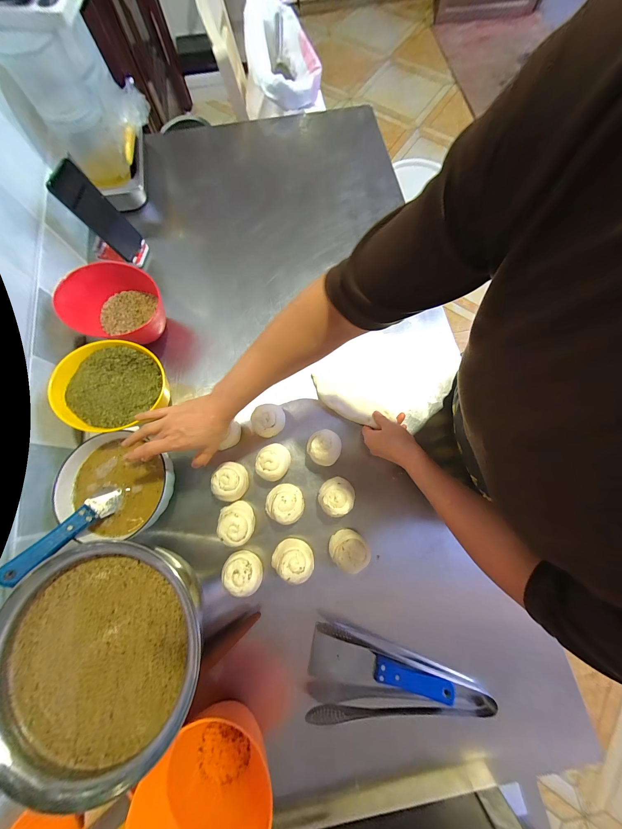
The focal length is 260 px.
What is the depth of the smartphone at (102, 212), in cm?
53.1
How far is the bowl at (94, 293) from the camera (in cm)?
51.0
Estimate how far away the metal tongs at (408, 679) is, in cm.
40.8
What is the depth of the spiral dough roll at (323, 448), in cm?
48.4
